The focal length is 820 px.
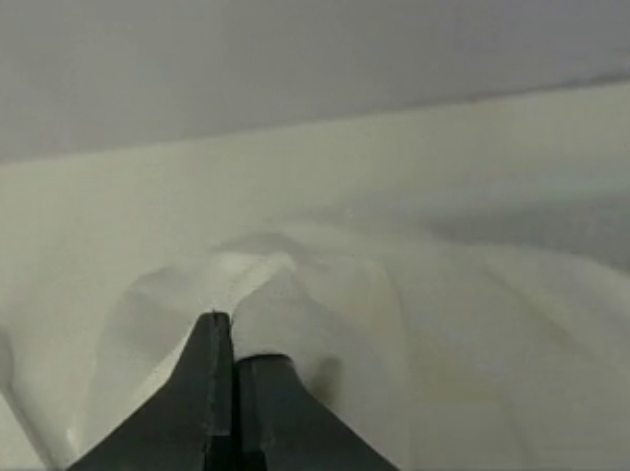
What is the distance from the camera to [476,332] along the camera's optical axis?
0.472m

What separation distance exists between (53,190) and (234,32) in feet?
0.686

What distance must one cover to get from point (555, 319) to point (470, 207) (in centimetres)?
8.0

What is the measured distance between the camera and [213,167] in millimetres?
611

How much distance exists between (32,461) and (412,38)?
368 mm

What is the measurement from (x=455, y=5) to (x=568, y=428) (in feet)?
0.848

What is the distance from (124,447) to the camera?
0.087 meters

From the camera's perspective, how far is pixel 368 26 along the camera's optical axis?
52.4 cm

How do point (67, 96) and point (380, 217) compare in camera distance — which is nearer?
point (380, 217)

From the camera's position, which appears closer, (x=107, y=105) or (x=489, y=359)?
(x=489, y=359)

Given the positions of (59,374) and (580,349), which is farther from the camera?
(59,374)

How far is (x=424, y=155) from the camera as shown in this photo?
0.588m

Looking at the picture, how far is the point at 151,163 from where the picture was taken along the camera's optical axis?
621 mm

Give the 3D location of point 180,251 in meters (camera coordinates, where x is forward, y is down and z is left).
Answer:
(0.583, 0.011, 0.097)

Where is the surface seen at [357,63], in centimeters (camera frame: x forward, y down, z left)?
(55.7, -11.7, -2.8)

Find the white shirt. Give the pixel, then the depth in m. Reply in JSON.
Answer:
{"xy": [468, 326], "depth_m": 0.474}

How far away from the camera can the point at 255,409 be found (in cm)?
10.0

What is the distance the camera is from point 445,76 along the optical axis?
0.576m
